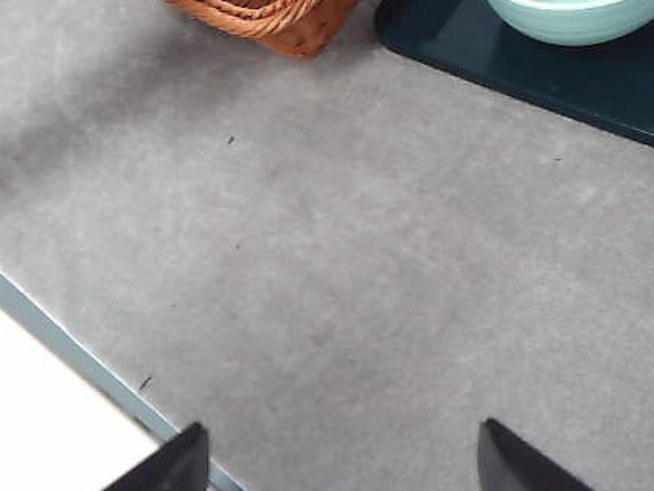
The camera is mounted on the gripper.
Along the camera's viewing axis, the spot at pixel (90, 184) is 46.8 centimeters out.
By my estimate, the spot at pixel (452, 278) is 35.0 centimeters from the camera.
Measured from the camera, the spot at pixel (210, 336) is 38.3 centimeters away.
